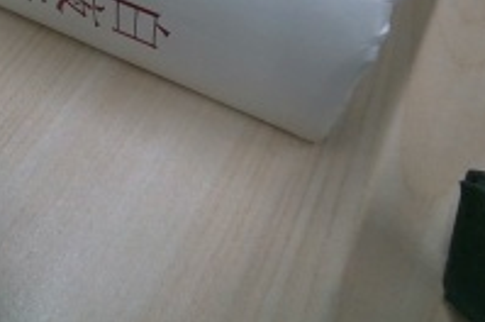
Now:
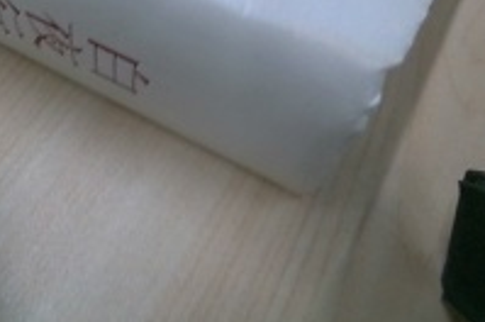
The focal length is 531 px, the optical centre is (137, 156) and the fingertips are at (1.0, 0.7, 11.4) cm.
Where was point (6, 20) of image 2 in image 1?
out of view
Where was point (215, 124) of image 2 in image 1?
[228, 74]
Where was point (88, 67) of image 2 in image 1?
[110, 25]
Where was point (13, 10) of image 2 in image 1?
out of view
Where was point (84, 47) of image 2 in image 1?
[106, 5]
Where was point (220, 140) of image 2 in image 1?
[232, 92]
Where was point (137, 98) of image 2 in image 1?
[156, 54]
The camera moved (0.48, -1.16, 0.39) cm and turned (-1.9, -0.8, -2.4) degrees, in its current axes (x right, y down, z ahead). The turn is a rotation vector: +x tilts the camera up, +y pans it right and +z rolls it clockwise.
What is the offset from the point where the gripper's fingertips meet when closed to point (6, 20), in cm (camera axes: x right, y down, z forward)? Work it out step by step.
Match in image 1: out of view, so can't triangulate
Depth ≈ 10.4 cm
Right of the camera = (x - centre x) * depth / focal length = (6 - 137) * 10.4 / 531 = -2.6 cm
Down from the camera = (y - centre y) * depth / focal length = (20 - 156) * 10.4 / 531 = -2.7 cm
Offset = (right, down, depth) - fingertips = (-2.6, -2.7, 10.4) - (1.0, 0.7, 11.4) = (-3.6, -3.4, -1.0) cm
Between the fingers? no
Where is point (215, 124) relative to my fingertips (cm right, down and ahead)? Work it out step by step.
Match in image 1: (228, 74)
Lens distortion: small
Without the rotation = (228, 74) rotated by (1.9, 0.8, 2.4) degrees = (240, 60)
Disparity in y = 60 - 124 = -64 px
Pixels from centre = 60 - 156 = -96 px
Depth = (focal length * move down - pixels from centre * move ahead) / disparity = (531 * (-1.16) - (-96) * 0.39) / (-64) = (-615.96 - (-37.44)) / (-64) = -578.52 / (-64) = 9.0 cm
Right of the camera = (x - centre x) * depth / focal length = (215 - 137) * 9.0 / 531 = 1.3 cm
Down from the camera = (y - centre y) * depth / focal length = (124 - 156) * 9.0 / 531 = -0.5 cm
Offset = (right, down, depth) - fingertips = (1.3, -0.5, 9.0) - (1.0, 0.7, 11.4) = (0.3, -1.2, -2.4) cm
Between the fingers? no
